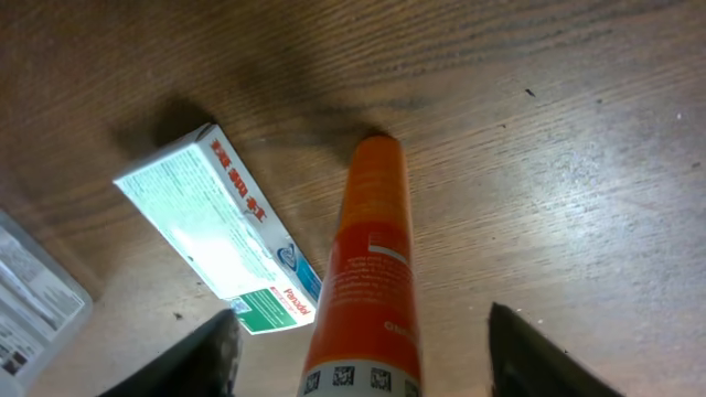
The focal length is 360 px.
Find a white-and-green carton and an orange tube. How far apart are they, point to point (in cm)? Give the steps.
White-and-green carton: at (190, 186), depth: about 16.5 cm
Orange tube: at (361, 364), depth: about 6.8 cm
Offset in the image plane: about 8.4 cm
Depth offset = 16.5 - 6.8 = 9.7 cm
Straight-line distance = sqrt(offset in the image plane^2 + depth offset^2) = sqrt(8.4^2 + 9.7^2) = 12.8 cm
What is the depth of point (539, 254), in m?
0.201
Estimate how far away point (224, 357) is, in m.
0.084
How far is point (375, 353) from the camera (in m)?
0.071
